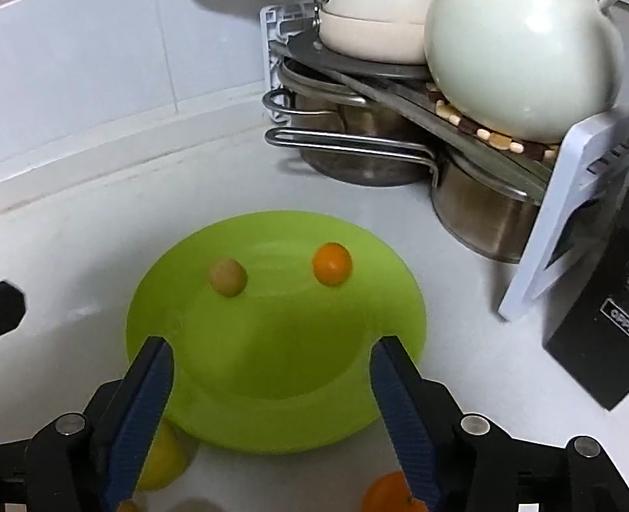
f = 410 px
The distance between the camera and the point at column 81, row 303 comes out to 32 cm.
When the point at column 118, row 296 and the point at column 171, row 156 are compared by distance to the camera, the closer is the point at column 118, row 296.
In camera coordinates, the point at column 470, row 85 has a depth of 25 cm.
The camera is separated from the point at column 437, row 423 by 8 cm.
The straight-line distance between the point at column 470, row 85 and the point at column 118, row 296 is 33 cm.
